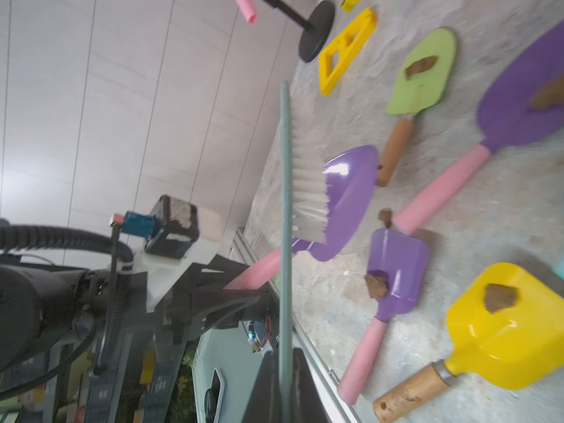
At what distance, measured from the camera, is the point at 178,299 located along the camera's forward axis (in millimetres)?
220

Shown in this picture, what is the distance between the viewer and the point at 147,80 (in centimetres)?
57.6

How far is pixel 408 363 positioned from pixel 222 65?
27.15 inches

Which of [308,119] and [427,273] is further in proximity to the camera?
[427,273]

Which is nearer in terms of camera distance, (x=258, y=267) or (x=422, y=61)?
(x=258, y=267)

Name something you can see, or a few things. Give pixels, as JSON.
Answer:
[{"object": "held blade", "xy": [351, 198]}, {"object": "thin grey-green brush", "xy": [285, 182]}]

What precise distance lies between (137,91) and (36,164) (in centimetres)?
27.2

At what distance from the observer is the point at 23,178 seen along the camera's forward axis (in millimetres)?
544

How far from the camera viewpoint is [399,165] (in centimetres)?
32.1

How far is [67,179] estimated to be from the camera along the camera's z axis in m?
0.57

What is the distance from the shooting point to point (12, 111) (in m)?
0.51

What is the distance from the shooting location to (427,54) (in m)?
0.31

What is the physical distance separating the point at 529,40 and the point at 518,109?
0.06m

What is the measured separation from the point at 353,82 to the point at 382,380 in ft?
1.43

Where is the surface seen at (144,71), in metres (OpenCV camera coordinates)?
(-0.320, -0.302, 0.569)

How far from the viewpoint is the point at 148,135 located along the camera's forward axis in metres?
0.61

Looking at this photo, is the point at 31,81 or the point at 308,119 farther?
the point at 31,81

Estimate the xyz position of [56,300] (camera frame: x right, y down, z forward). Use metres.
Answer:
(-0.149, 0.054, 0.153)
